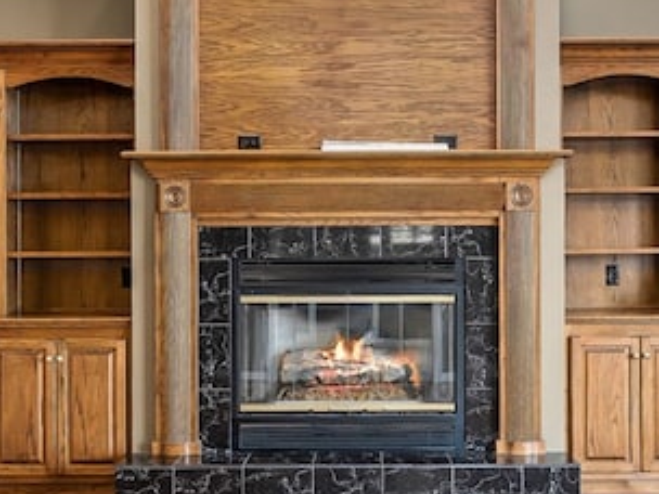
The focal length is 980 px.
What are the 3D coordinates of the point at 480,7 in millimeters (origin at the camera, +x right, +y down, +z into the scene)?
(707, -1125, 4594)

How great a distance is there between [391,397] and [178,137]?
157cm

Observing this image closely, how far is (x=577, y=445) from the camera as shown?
15.4 feet

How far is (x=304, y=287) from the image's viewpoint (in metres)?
4.59

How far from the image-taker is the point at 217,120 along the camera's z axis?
459 centimetres

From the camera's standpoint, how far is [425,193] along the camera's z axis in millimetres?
4524

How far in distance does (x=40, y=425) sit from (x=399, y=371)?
175 centimetres

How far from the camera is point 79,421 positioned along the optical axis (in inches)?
187

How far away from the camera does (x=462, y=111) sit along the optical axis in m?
4.59

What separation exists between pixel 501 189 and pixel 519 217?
15 centimetres

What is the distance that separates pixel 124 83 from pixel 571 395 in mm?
2679

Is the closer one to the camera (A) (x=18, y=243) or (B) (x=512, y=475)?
(B) (x=512, y=475)

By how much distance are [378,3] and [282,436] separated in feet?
6.81

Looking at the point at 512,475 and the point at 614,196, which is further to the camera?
the point at 614,196

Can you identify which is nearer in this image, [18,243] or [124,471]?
[124,471]

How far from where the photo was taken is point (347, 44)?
15.1 feet

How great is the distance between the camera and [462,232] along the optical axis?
4584 millimetres

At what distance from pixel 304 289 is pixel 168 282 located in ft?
2.08

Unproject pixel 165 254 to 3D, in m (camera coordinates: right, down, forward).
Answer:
(-0.76, 0.03, 4.56)

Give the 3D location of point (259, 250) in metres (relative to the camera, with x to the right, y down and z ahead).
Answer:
(-0.33, 0.01, 4.59)

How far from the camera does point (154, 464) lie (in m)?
4.43
